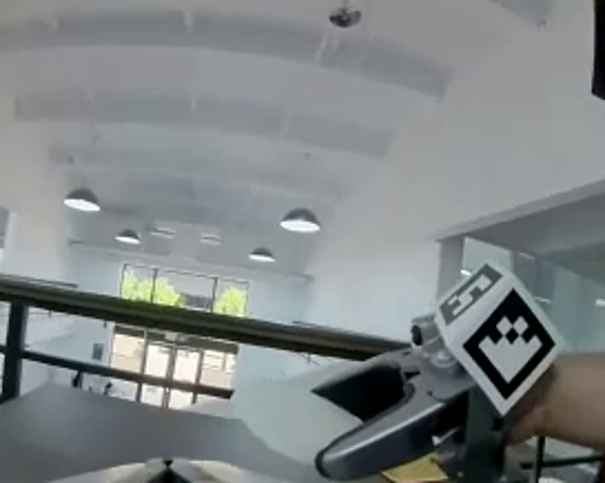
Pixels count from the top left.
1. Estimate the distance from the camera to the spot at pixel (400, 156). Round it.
16 ft
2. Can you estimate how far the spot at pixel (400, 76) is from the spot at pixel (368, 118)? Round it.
3 ft
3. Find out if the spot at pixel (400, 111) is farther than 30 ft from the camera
No
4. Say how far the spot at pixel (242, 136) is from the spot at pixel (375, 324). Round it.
11 ft
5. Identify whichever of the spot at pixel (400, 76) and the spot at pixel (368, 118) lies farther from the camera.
The spot at pixel (368, 118)
